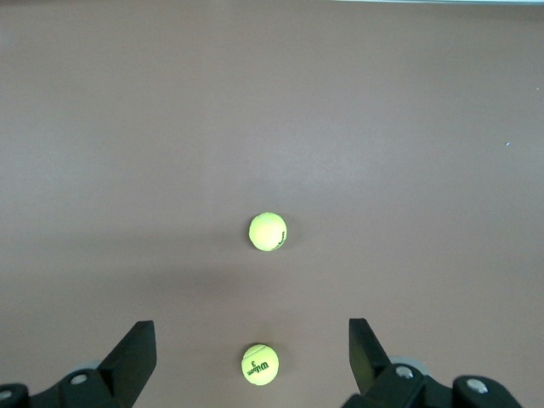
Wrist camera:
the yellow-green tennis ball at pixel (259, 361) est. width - 6.5 cm
